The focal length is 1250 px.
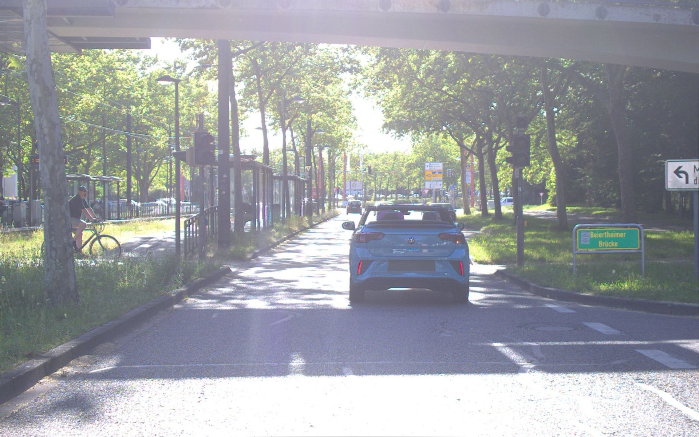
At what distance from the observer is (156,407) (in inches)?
352

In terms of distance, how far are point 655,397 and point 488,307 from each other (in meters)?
8.34

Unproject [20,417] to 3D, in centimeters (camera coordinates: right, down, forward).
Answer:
(-228, 141, 872)

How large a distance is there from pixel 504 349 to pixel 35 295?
226 inches

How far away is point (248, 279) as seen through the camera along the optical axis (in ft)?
77.1

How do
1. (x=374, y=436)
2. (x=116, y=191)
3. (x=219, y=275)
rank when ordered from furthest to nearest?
(x=116, y=191)
(x=219, y=275)
(x=374, y=436)

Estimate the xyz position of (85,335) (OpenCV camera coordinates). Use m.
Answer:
(-2.62, 1.20, 12.44)

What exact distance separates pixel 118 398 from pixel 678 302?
376 inches

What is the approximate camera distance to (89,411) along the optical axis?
879 cm

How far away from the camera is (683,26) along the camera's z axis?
27429mm

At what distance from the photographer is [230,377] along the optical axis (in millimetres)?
10610

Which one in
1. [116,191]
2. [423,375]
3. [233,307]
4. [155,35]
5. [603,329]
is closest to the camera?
[423,375]

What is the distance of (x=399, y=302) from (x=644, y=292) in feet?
11.5

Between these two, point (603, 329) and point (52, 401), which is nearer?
point (52, 401)

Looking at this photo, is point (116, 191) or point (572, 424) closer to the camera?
point (572, 424)

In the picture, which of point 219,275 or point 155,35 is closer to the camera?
point 219,275

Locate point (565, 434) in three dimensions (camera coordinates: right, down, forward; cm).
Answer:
(139, 139, 796)

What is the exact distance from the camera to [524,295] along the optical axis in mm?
20016

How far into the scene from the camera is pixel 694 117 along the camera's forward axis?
5904cm

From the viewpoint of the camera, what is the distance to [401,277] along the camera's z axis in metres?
17.3

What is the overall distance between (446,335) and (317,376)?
351cm

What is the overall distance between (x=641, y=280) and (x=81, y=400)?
510 inches

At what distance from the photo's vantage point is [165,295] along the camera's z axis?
1723 centimetres
